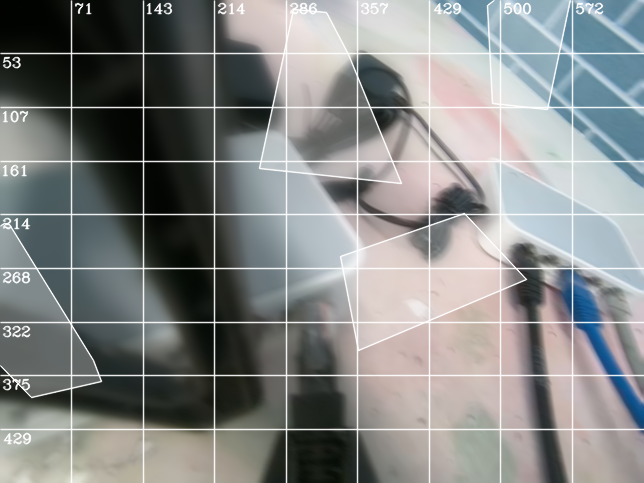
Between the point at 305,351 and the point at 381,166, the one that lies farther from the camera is the point at 381,166.
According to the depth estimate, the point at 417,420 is 14.8cm from the camera.
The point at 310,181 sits 12.5cm from the camera.
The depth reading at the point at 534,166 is 34.1cm.
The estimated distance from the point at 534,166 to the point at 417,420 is 27.7cm.
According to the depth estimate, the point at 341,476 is 8.4cm from the camera.
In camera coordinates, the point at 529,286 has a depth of 20.1cm.
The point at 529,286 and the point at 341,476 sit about 15.8cm from each other.
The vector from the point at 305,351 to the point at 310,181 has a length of 5.2cm.
